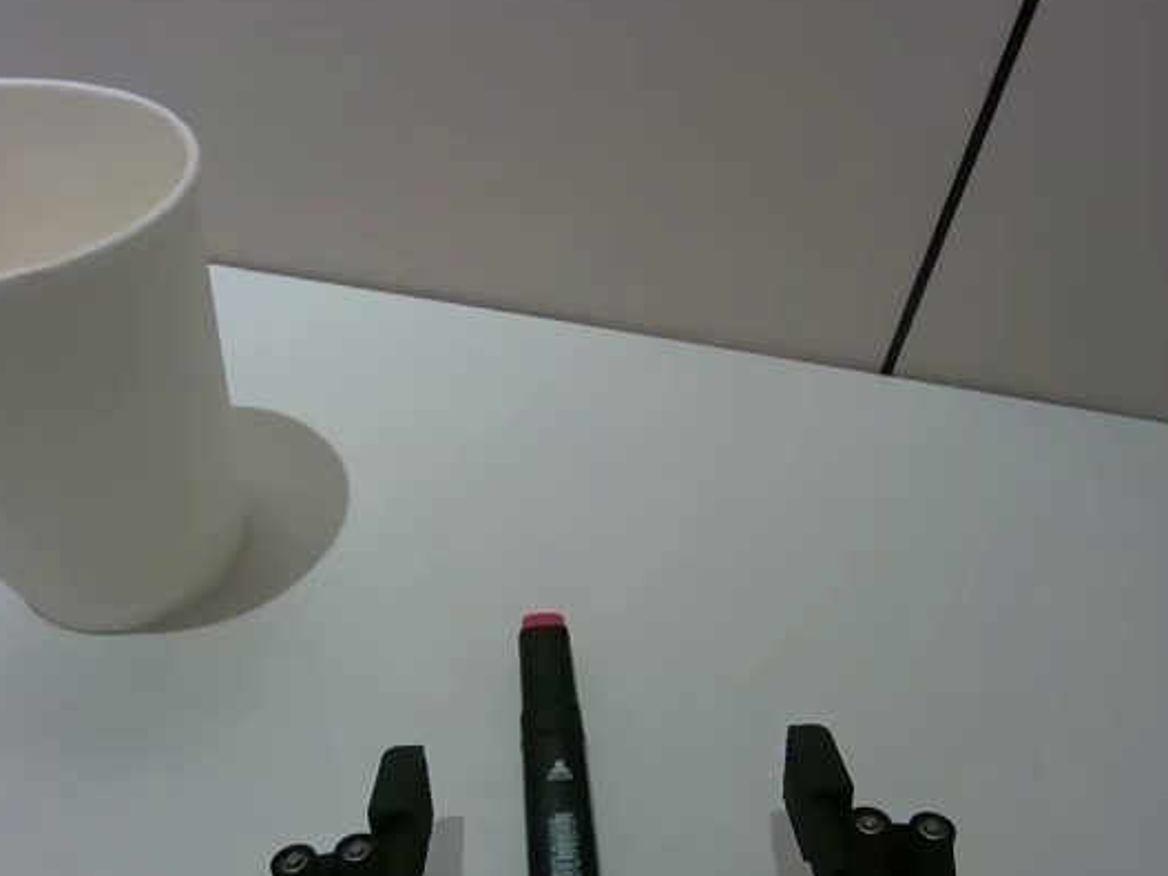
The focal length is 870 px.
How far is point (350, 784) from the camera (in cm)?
21.6
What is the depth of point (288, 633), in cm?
24.4
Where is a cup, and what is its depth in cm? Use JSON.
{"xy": [60, 359], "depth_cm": 17.1}
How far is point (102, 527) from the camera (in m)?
0.208
